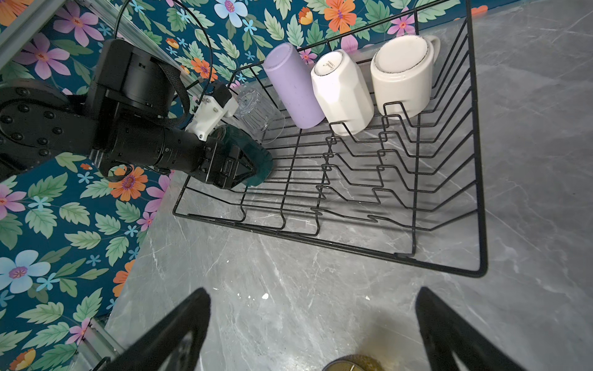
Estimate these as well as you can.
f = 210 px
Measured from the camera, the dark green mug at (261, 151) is 411 millimeters away.
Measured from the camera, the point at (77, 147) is 204 millimeters away.
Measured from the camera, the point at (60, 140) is 195 millimeters away.
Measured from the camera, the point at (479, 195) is 177 millimeters away.
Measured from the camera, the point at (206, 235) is 495 millimeters away.
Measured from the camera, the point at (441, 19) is 403 millimeters away.
